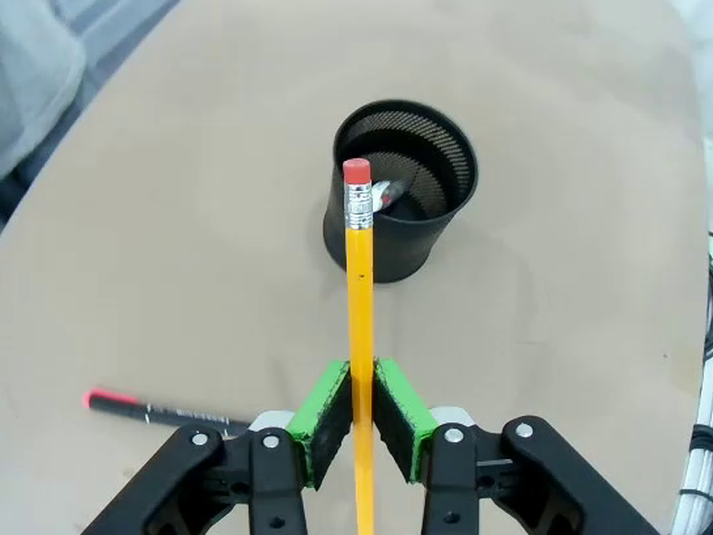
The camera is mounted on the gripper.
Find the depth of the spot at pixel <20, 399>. 26.5 cm
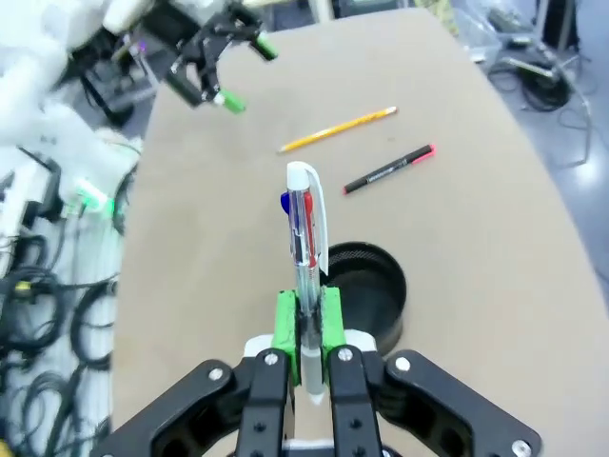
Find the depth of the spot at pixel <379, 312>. 26.4 cm
